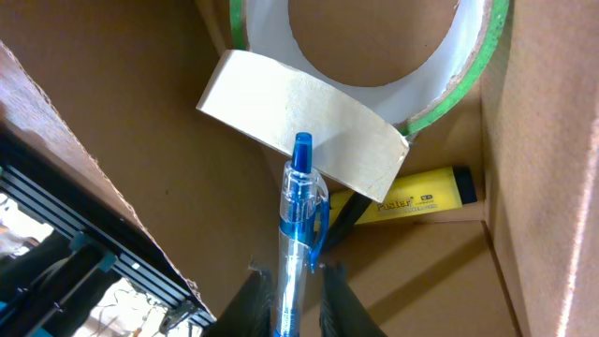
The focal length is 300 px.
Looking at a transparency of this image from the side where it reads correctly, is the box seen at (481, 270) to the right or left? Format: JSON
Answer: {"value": "right"}
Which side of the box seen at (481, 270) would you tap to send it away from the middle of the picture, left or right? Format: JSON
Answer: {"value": "left"}
